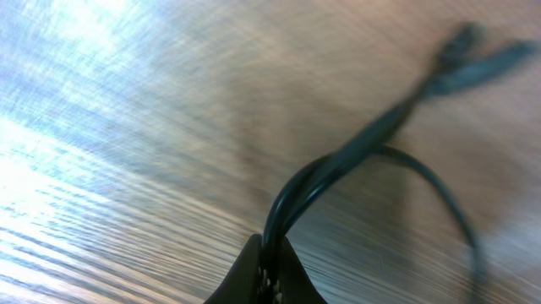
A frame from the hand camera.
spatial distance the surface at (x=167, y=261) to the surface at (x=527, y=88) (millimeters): 166
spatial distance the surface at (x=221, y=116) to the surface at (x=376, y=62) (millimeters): 61
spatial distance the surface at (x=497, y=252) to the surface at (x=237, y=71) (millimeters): 152
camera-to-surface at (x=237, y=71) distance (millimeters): 95
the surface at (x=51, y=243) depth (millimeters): 98
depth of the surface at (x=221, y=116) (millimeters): 98
